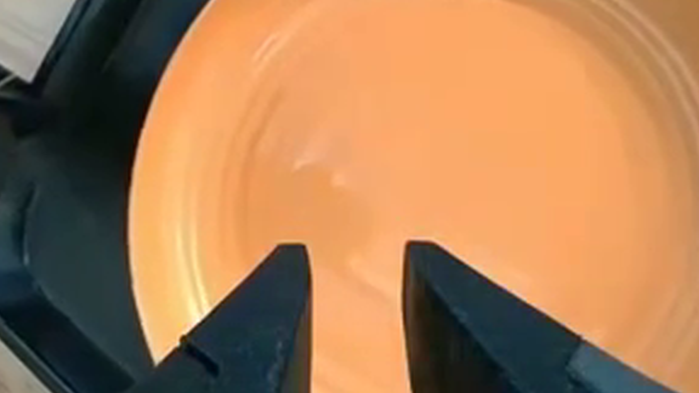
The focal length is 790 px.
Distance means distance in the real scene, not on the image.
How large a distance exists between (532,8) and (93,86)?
22.7cm

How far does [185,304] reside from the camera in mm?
340

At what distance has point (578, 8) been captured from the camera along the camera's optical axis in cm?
30.4

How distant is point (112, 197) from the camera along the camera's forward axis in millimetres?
388

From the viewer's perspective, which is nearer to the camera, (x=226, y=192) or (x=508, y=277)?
(x=508, y=277)

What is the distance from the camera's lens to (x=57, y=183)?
1.326ft

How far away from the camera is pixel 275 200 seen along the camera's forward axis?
1.133 ft

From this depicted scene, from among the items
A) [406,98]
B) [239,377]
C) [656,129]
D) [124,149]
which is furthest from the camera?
[124,149]

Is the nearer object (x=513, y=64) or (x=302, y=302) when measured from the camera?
(x=302, y=302)

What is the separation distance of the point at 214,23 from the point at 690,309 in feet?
0.700

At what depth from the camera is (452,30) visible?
0.321 meters

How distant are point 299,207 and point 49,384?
145mm

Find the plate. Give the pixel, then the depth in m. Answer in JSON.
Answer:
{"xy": [472, 188], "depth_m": 0.317}

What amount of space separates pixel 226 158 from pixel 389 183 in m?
0.074

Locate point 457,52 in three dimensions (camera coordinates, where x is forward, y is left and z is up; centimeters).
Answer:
(32.0, -4.3, 5.9)

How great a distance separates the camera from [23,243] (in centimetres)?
40.6

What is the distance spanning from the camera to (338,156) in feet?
1.103

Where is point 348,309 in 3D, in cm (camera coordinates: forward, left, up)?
(32.7, 0.1, -4.6)
